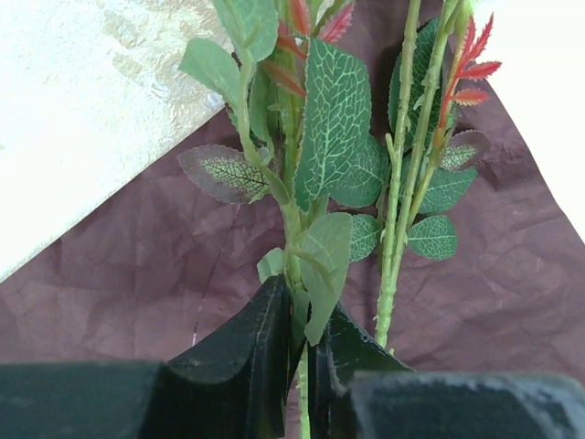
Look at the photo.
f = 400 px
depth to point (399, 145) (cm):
15.3
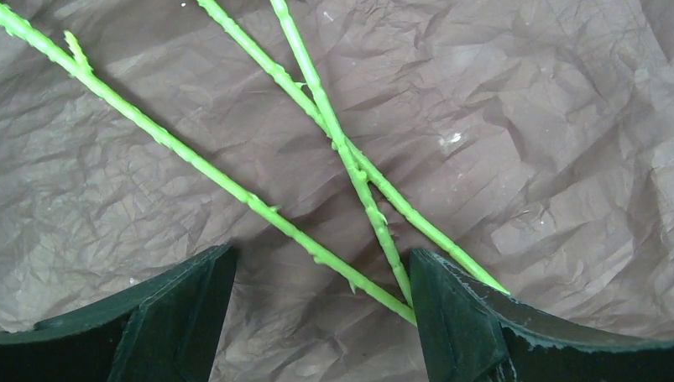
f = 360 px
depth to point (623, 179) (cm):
14.0
